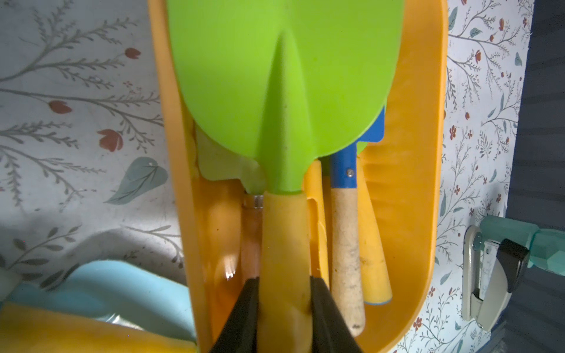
the green-bladed shovel at [284, 76] vs the box at [428, 153], which is further away
(A) the green-bladed shovel (B) the box
Answer: (B)
Nearer to camera: the spot at [75, 140], or the spot at [510, 128]?
(A) the spot at [75, 140] (B) the spot at [510, 128]
Answer: (A)
The spot at [197, 268] and the spot at [510, 236]: how much farther off is the second one?
(A) 404 millimetres (B) 207 millimetres (C) 791 millimetres (D) 106 millimetres
Answer: (B)
Depth of the spot at [54, 218] from the viewer?
(A) 179 millimetres (B) 104 millimetres (C) 310 millimetres (D) 537 millimetres
Answer: (B)
Tell me if the spot at [196, 64] is beyond 100 millimetres from the camera.
(A) Yes (B) No
Answer: (B)
What is the distance between the camera and the spot at [196, 279]?
(A) 77 millimetres (B) 39 millimetres
Answer: (A)
Estimate how far the spot at [75, 140] lies from the box at [428, 153] in the physical scene.
(A) 214 millimetres (B) 98 millimetres
Answer: (A)
